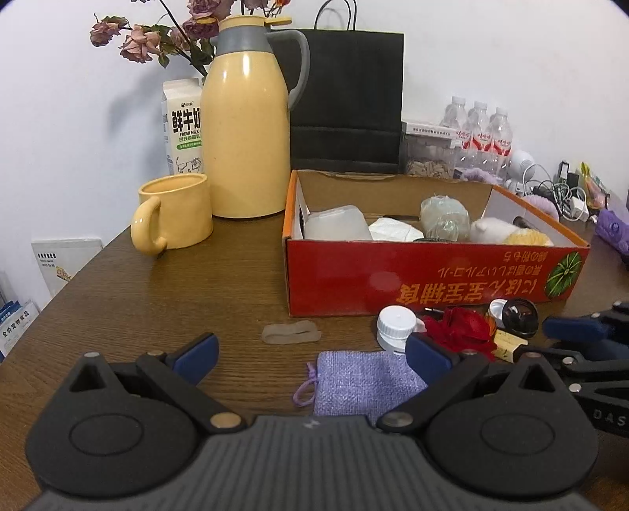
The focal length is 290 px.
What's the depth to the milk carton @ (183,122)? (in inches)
That's 17.3 inches.
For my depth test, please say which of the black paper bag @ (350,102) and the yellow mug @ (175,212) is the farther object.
That would be the black paper bag.
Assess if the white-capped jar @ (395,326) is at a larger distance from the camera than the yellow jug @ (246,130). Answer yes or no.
No.
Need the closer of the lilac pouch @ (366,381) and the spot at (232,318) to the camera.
The lilac pouch @ (366,381) is nearer the lens.
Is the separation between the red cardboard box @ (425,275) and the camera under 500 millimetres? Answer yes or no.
Yes.
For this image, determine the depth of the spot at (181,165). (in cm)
It's about 47.4 centimetres away.
